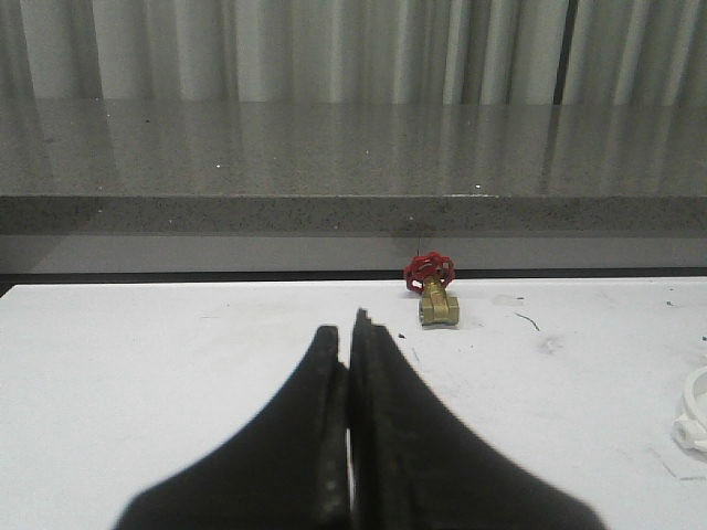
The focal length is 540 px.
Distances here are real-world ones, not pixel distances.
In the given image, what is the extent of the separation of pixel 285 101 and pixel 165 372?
2.739 ft

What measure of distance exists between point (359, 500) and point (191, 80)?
1113mm

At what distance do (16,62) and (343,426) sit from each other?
1.255m

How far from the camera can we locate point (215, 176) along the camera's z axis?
23.97 inches

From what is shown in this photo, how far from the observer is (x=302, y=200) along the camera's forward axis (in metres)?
0.550

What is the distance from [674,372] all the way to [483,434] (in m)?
0.185

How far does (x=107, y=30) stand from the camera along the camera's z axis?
102.6 centimetres

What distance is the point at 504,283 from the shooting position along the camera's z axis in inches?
22.94

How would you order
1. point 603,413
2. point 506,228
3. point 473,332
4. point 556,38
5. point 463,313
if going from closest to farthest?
1. point 603,413
2. point 473,332
3. point 463,313
4. point 506,228
5. point 556,38

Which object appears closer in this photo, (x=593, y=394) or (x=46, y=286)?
(x=593, y=394)

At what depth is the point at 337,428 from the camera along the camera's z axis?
0.273 feet

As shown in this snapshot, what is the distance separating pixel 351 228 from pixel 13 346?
32.0cm

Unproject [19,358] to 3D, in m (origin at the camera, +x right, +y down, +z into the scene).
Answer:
(-0.271, 0.095, 0.441)

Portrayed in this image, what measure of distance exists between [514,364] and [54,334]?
0.394 meters

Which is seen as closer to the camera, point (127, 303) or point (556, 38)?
point (127, 303)

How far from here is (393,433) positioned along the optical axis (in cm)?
7.4

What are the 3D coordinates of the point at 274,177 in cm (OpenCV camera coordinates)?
(-9.0, -7.1, 60.9)

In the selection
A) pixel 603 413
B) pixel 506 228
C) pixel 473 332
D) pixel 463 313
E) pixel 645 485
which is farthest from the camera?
pixel 506 228

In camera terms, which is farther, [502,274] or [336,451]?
[502,274]

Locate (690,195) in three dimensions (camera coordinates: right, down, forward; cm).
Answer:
(35.1, -4.6, 56.9)

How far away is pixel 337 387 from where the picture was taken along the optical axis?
0.100 meters

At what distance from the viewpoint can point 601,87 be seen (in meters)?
1.206

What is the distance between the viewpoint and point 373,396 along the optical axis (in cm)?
8.6
